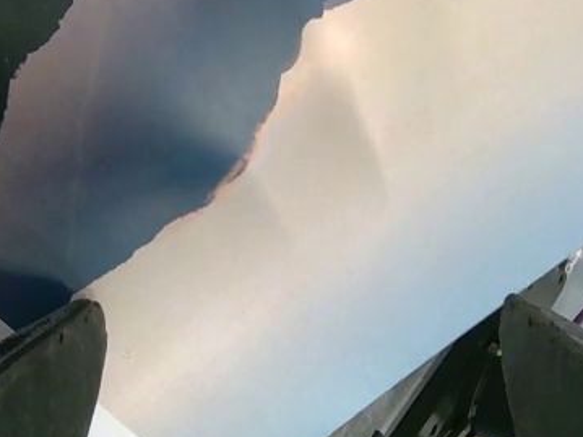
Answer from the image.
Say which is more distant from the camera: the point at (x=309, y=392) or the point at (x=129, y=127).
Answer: the point at (x=309, y=392)
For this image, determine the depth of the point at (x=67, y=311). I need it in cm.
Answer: 13 centimetres
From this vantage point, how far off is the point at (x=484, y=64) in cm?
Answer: 20 centimetres
